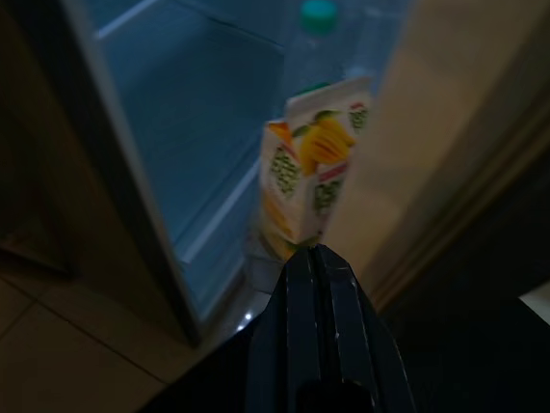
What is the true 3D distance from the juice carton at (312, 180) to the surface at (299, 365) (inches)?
9.2

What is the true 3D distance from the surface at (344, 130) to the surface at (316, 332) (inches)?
9.0

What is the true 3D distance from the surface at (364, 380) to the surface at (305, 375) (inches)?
0.4

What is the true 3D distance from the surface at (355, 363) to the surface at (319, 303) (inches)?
0.6

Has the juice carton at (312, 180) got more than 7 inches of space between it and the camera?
Yes.

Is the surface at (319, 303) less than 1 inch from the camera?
No.

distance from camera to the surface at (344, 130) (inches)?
11.1

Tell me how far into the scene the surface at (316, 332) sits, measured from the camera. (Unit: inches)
2.8

